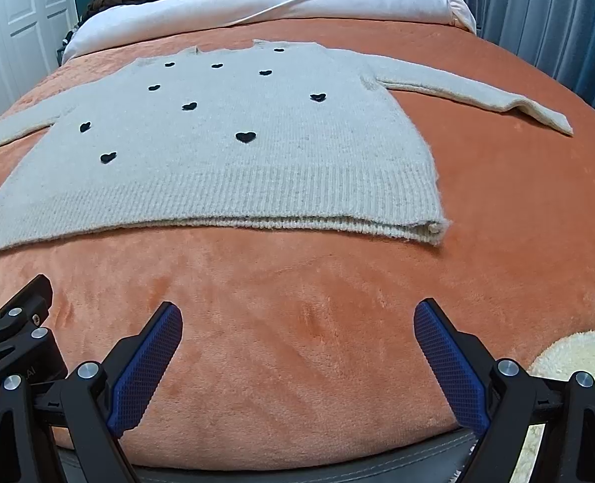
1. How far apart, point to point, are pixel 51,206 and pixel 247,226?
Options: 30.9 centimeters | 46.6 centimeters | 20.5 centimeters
20.5 centimeters
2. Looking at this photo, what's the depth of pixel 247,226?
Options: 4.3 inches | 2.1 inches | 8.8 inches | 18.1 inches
8.8 inches
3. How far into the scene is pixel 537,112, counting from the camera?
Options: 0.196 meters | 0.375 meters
0.375 meters
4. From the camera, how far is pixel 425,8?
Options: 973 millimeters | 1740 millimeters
973 millimeters
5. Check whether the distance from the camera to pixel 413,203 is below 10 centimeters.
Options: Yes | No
No
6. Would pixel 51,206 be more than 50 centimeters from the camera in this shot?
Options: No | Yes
No
